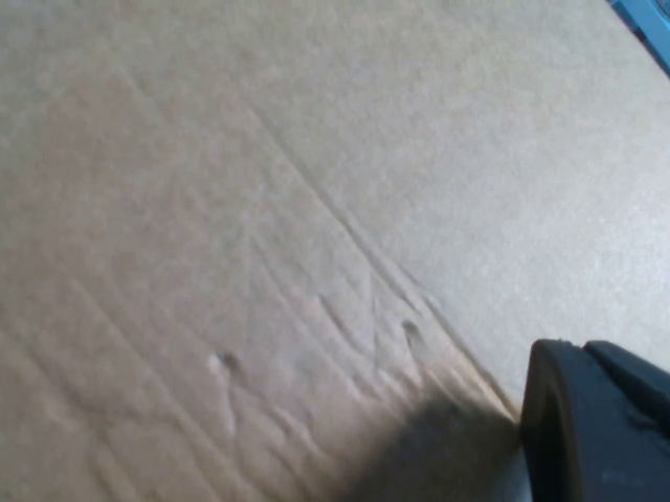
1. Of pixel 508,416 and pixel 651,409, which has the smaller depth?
pixel 651,409
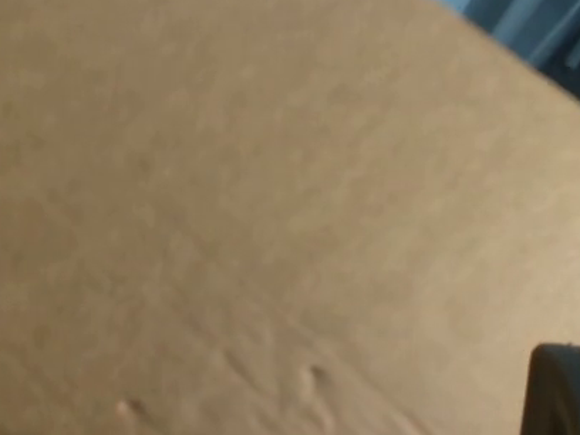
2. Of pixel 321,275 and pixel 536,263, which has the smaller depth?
pixel 321,275
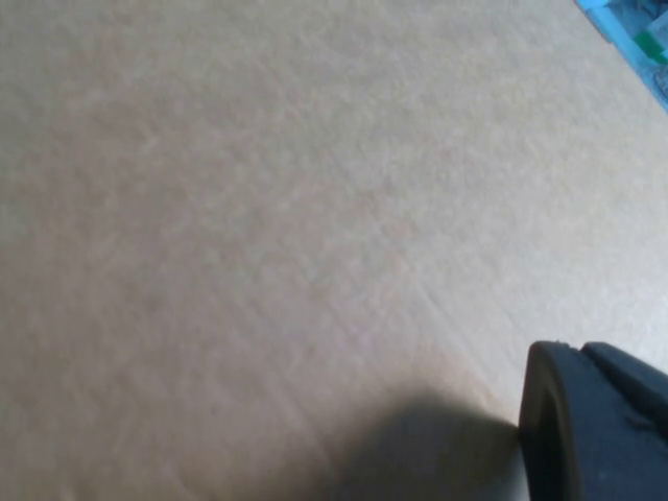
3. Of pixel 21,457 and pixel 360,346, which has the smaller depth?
pixel 21,457
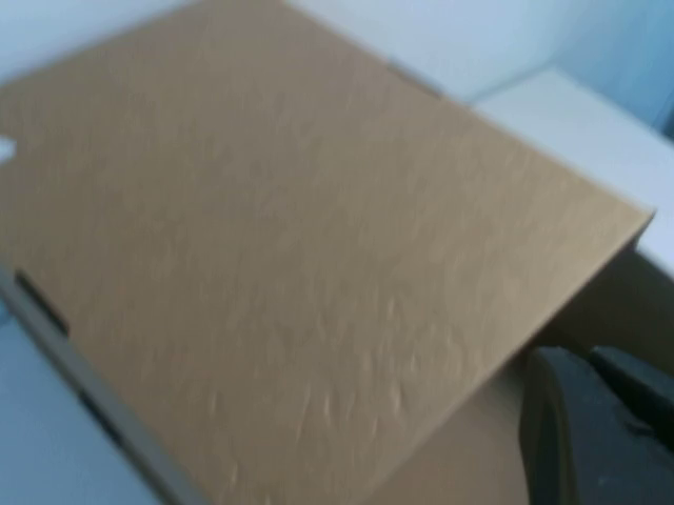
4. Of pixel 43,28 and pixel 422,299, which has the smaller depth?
pixel 422,299
